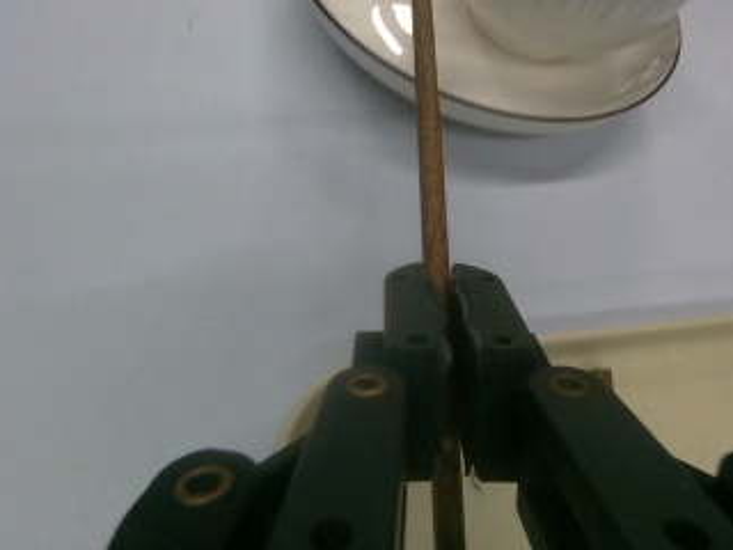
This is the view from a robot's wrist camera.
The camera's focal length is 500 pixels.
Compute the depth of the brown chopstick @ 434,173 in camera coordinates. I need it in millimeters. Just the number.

121

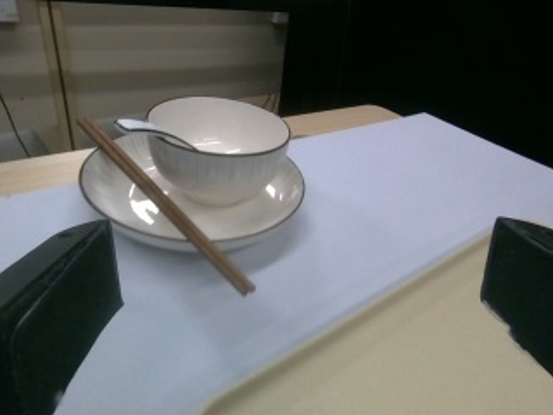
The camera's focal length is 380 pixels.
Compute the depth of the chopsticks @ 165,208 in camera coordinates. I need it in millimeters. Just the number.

253

